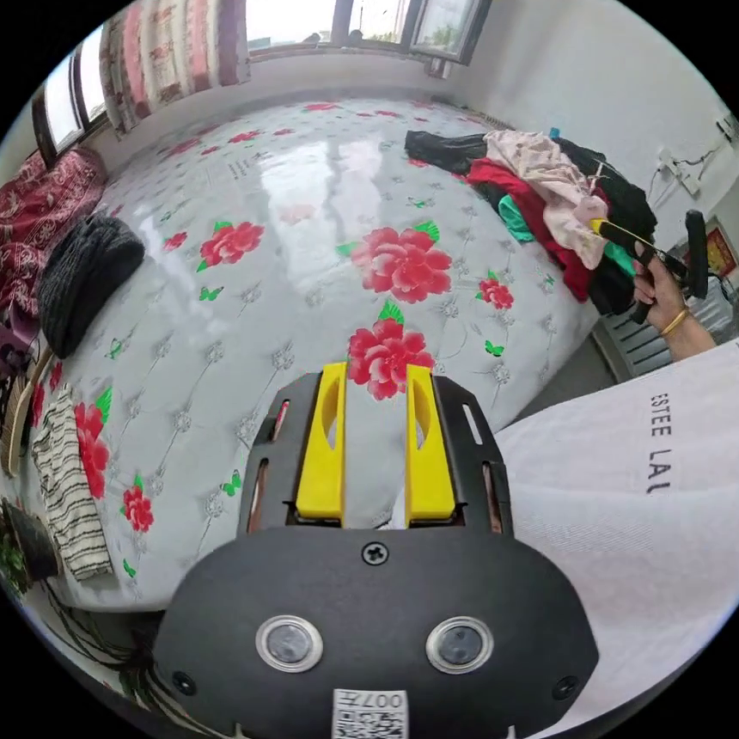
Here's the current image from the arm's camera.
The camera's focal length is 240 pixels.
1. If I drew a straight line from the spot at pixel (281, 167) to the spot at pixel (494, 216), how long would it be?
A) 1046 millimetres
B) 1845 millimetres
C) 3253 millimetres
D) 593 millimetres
D)
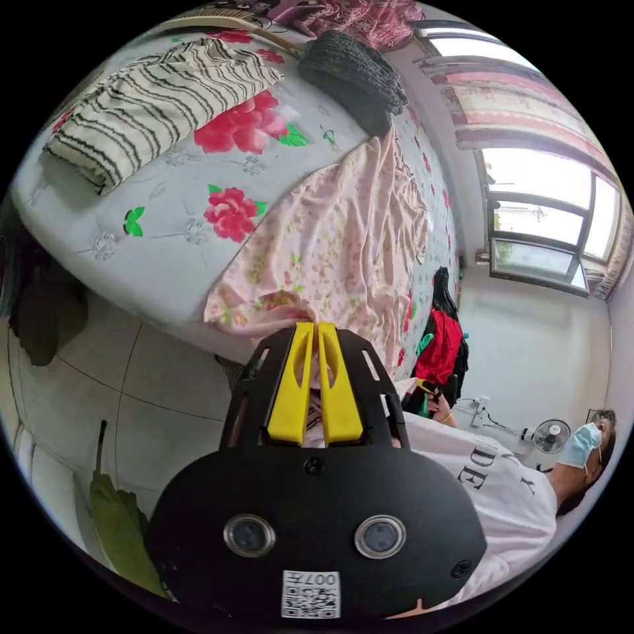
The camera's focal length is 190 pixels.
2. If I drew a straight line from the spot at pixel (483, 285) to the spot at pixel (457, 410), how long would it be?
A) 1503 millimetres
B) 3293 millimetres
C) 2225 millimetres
A)
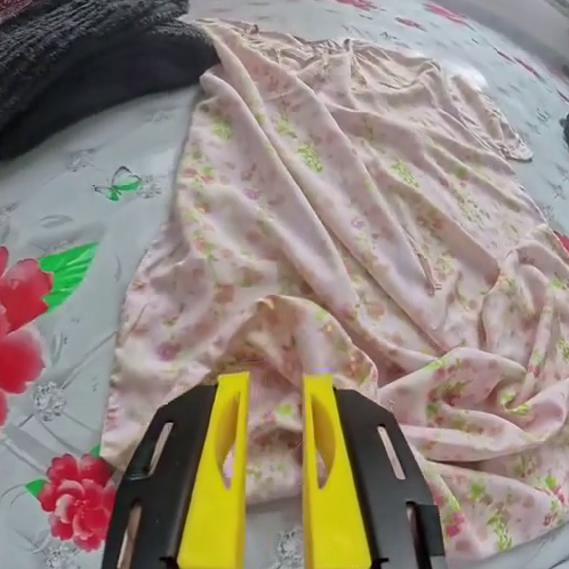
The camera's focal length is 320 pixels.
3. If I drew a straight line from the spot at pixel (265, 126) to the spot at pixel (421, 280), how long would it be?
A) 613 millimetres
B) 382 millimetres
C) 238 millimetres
C)
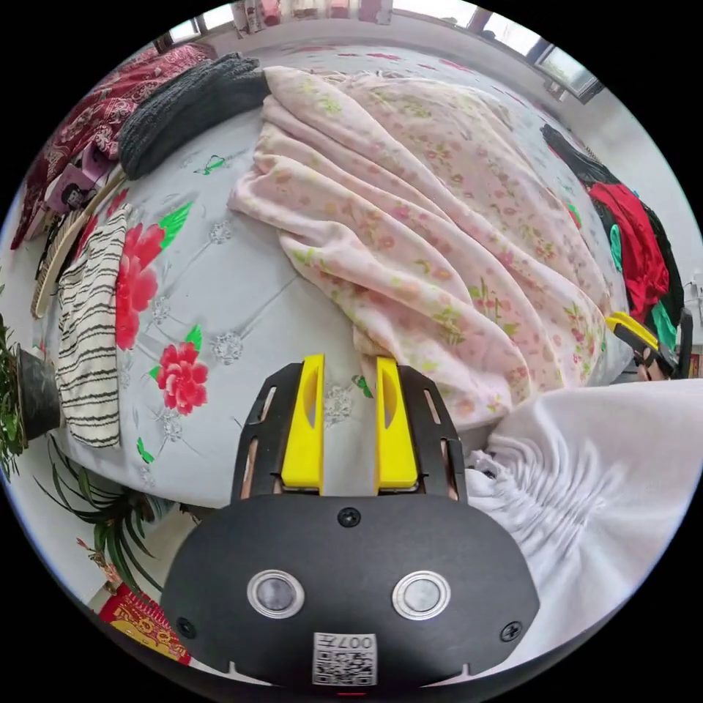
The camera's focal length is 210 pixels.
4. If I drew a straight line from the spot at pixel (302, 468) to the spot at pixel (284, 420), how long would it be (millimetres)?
22 millimetres.
